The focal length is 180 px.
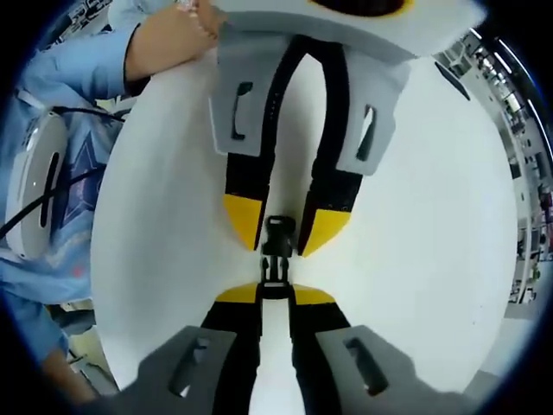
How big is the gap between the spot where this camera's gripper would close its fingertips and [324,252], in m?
0.03

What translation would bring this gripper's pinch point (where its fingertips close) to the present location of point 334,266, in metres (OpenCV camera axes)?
(0.034, -0.010, 0.002)

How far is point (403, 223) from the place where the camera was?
0.14 meters

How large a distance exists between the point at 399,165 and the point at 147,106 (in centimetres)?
27.4

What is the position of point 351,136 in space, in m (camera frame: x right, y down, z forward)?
(0.031, -0.029, 0.067)

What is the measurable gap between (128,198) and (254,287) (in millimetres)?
136

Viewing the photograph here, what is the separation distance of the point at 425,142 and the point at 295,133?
169 millimetres

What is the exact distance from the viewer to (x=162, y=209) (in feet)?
0.42

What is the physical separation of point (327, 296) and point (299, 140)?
0.12 m

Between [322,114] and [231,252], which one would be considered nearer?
[231,252]

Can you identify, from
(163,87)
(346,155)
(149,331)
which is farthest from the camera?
(163,87)

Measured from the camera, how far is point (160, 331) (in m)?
0.11

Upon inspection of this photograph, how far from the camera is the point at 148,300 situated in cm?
11.4

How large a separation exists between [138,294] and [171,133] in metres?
0.15

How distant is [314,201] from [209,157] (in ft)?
0.31

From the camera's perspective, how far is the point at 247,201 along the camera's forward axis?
0.299 ft

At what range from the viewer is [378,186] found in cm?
14.3

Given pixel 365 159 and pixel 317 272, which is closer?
pixel 365 159

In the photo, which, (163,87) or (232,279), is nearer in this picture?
(232,279)

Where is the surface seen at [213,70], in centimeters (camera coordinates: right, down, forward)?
(-6.9, -15.3, 15.6)

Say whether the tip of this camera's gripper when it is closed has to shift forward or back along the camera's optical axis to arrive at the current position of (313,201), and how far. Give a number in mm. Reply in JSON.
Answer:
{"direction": "back", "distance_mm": 35}

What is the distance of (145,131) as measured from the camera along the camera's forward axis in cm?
13.9

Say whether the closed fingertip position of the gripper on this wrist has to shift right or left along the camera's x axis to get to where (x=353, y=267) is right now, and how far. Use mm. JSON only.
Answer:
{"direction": "right", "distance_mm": 51}

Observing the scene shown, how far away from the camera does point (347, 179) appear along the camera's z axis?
81 millimetres

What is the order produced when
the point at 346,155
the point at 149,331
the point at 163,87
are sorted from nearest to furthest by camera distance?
the point at 346,155
the point at 149,331
the point at 163,87

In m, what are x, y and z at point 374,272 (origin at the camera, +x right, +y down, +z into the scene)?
(0.083, 0.055, 0.130)

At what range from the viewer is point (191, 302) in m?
0.12
